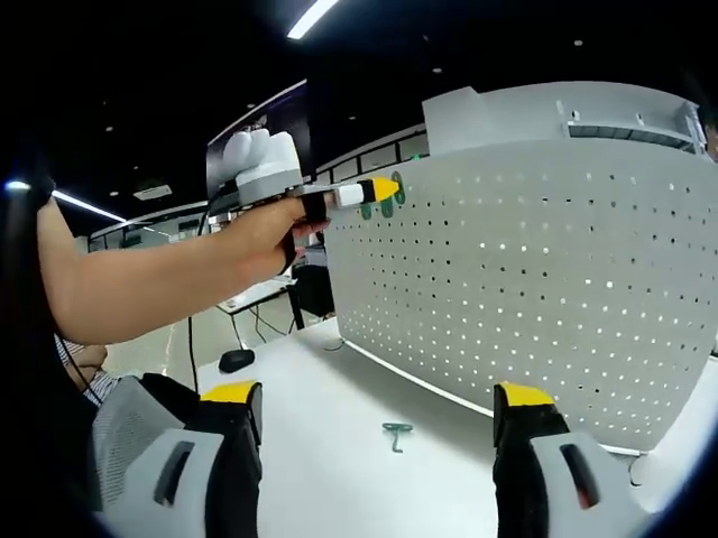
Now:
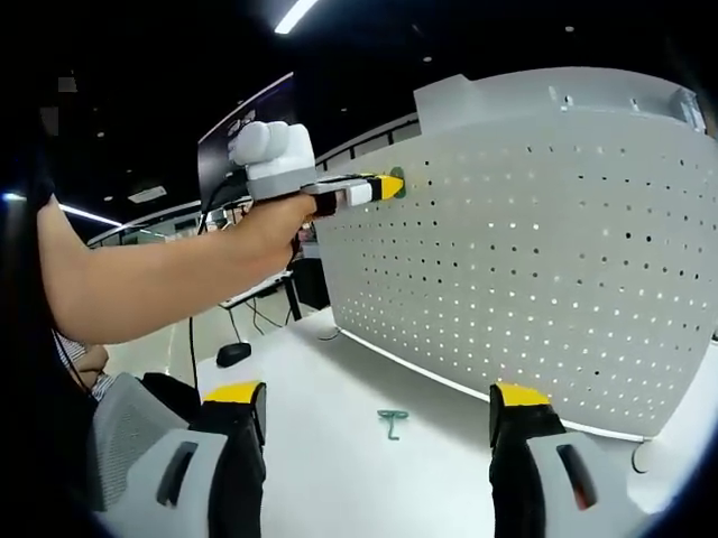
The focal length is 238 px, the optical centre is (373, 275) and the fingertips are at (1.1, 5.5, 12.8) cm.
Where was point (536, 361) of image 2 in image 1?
[539, 379]
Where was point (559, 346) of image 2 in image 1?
[562, 365]
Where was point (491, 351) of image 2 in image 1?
[496, 368]
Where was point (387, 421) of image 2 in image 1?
[391, 433]
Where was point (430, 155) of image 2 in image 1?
[430, 176]
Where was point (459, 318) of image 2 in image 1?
[466, 336]
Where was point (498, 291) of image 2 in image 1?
[505, 311]
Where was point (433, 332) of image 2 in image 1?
[439, 348]
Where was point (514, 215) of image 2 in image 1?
[515, 236]
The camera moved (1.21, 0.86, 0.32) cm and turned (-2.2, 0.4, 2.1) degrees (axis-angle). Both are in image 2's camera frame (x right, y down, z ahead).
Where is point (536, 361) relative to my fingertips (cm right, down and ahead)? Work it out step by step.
In image 1: (539, 379)
Lens distortion: too large to triangulate
Depth by eye ≈ 22.3 cm
Right of the camera ≈ 19.8 cm
Down from the camera ≈ 10.4 cm
Offset = (right, down, depth) − fingertips = (19.8, 10.4, 22.3) − (1.1, 5.5, 12.8) = (18.7, 4.9, 9.5) cm
Between the fingers? no
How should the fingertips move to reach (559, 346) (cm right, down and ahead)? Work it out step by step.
In image 1: (562, 365)
Lens distortion: too large to triangulate
Depth by eye ≈ 19.8 cm
Right of the camera ≈ 21.0 cm
Down from the camera ≈ 8.1 cm
Offset = (right, down, depth) − fingertips = (21.0, 8.1, 19.8) − (1.1, 5.5, 12.8) = (19.9, 2.6, 7.0) cm
Between the fingers? no
